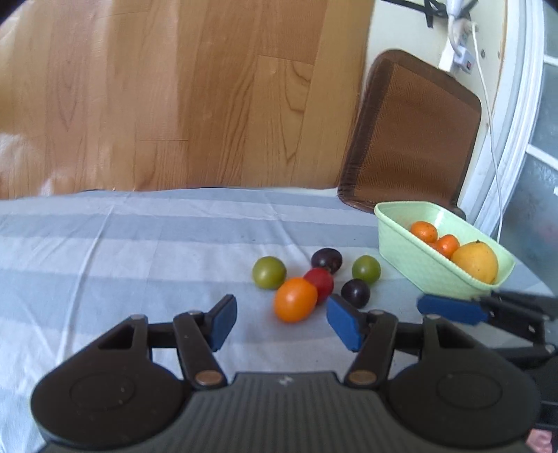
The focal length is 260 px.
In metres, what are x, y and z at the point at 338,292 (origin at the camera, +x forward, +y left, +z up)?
(0.227, -0.048, -0.048)

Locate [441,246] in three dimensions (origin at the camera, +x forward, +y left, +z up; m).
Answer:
(0.283, -0.195, -0.008)

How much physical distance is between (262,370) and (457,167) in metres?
0.636

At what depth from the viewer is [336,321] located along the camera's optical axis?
4.77 inches

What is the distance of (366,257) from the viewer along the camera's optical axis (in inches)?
9.29

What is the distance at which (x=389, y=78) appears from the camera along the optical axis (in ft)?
1.154

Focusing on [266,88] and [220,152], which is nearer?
[266,88]

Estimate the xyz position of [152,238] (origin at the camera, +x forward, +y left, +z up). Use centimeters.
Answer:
(24.3, 13.7, 0.1)

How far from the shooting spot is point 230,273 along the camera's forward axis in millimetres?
222

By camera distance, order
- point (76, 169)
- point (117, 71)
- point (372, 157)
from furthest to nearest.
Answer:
point (372, 157) → point (76, 169) → point (117, 71)

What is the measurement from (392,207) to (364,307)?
15.5cm

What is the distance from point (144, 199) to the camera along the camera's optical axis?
32.4 cm

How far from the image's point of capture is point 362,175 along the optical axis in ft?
1.530

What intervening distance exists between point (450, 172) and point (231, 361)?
0.622 m

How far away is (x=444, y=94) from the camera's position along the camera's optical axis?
1.280ft

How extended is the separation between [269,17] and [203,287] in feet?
1.243

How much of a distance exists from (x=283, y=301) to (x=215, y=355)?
6.0cm

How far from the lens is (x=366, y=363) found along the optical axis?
0.217 ft

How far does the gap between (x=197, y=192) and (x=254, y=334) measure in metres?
0.270

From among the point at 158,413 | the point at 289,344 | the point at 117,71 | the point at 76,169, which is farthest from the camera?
the point at 76,169

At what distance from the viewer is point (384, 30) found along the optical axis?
0.322 meters

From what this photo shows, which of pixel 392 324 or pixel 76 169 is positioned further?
pixel 76 169

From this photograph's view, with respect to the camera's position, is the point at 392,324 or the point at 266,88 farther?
the point at 266,88
